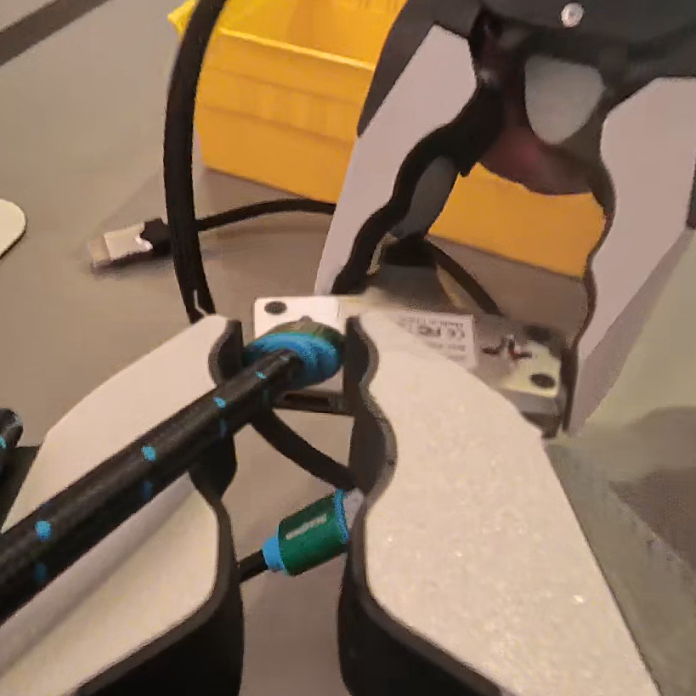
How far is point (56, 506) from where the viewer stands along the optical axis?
68 millimetres

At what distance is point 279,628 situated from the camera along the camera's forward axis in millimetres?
262

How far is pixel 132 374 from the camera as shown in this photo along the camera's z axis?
0.342ft

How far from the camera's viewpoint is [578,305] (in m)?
0.417

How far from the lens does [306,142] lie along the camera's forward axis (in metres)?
0.430

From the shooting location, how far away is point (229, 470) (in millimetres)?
107

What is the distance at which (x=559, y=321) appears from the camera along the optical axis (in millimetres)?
404

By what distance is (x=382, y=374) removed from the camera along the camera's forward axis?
107mm
